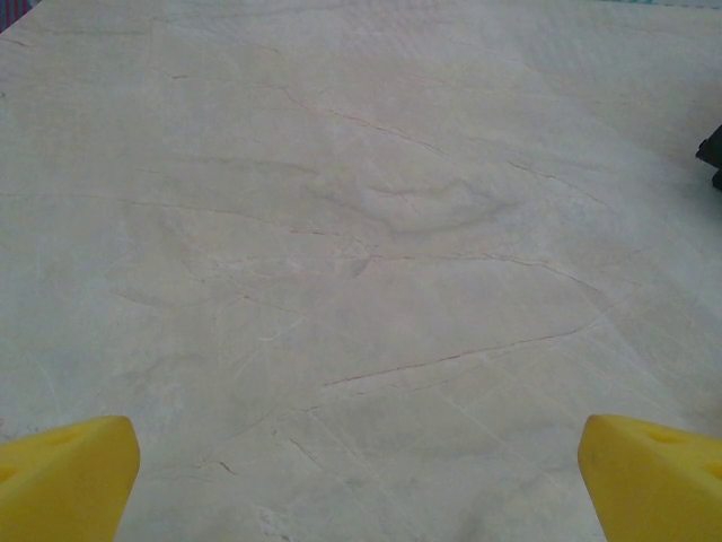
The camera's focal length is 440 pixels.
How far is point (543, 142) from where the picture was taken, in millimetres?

236 millimetres

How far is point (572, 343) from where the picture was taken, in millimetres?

165 millimetres

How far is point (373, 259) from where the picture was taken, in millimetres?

187 millimetres

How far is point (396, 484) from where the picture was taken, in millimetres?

135 millimetres

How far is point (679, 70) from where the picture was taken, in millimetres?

284 millimetres

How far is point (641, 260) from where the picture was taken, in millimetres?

190 millimetres

